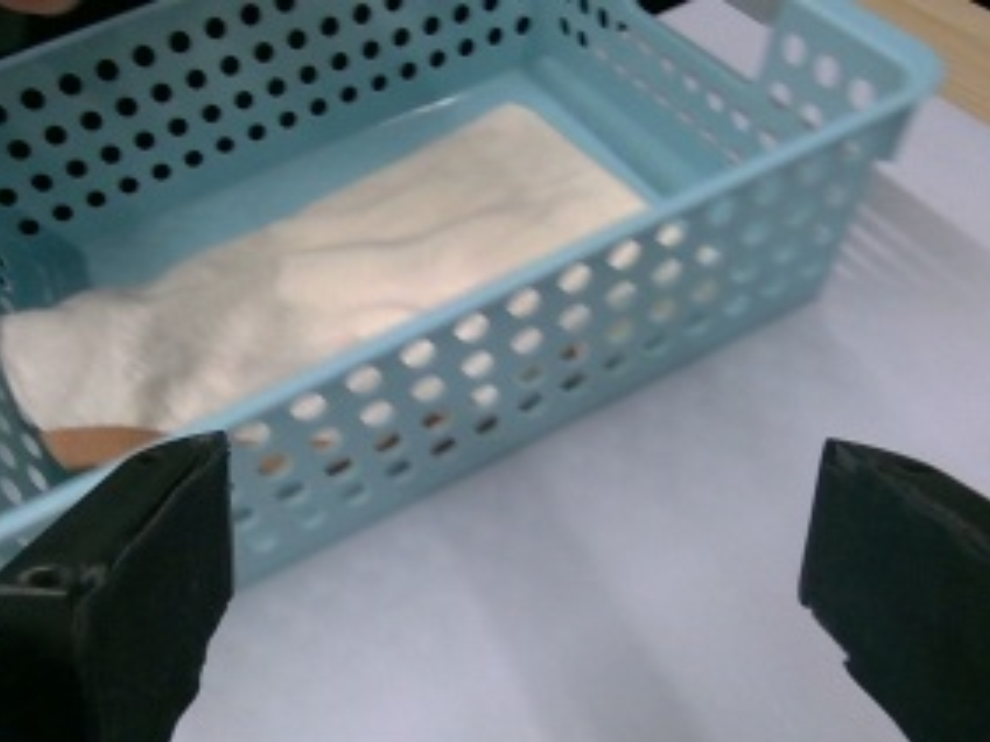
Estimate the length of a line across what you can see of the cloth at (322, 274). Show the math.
True size ~ 23.2 cm
Endpoints: (17, 403), (591, 161)
Size in pixels = sqrt((591 - 17)**2 + (403 - 161)**2) = 623 px
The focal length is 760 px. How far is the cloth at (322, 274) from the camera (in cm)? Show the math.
Distance from the camera = focal length * true size / size in pixels = 760 * 23.2 / 623 = 28.3 cm
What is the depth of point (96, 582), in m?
0.064
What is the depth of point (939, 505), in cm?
7.7
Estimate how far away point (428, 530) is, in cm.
24.0
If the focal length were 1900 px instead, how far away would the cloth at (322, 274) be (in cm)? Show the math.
Distance from the camera = focal length * true size / size in pixels = 1900 * 23.2 / 623 = 70.8 cm
